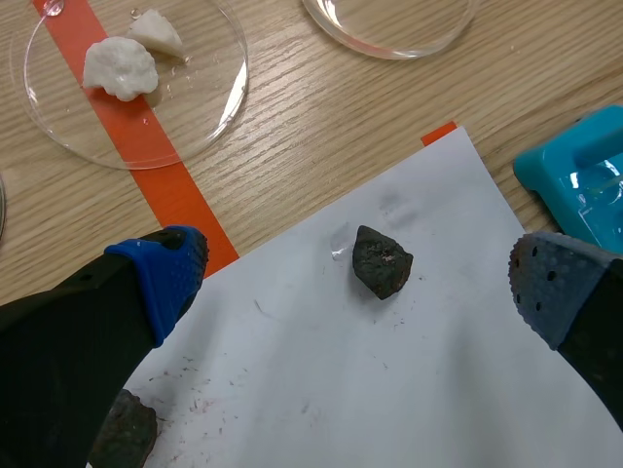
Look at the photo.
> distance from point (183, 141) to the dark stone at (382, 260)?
9.3 cm.
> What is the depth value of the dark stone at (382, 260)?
14.1 cm.
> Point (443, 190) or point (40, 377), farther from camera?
Point (443, 190).
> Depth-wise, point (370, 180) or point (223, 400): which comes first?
Point (223, 400).
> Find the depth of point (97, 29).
16.0 cm.
